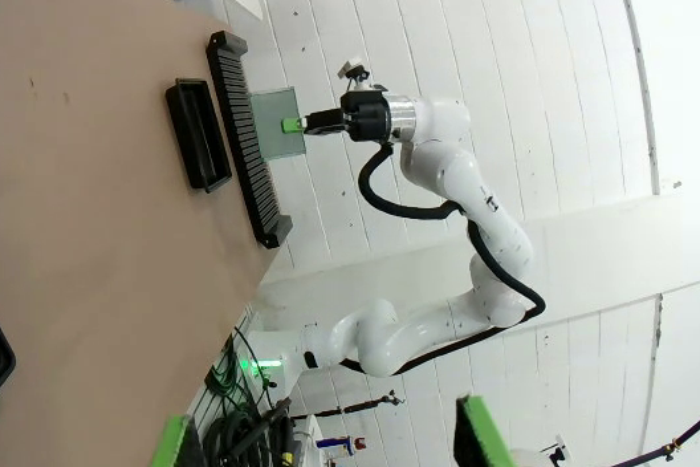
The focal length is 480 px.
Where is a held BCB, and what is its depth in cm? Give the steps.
Position in the image: (269, 122)
Edges: (271, 90), (284, 157)
Size in pixels = √((284 − 271)² + (157 − 90)²) = 68 px
Real size ≈ 11.9 cm
Distance = focal length × real size / size in pixels = 480 × 11.9 / 68 = 84.0 cm
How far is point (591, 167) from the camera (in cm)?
212.1
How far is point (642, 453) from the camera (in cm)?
268.0
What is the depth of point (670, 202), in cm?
213.6
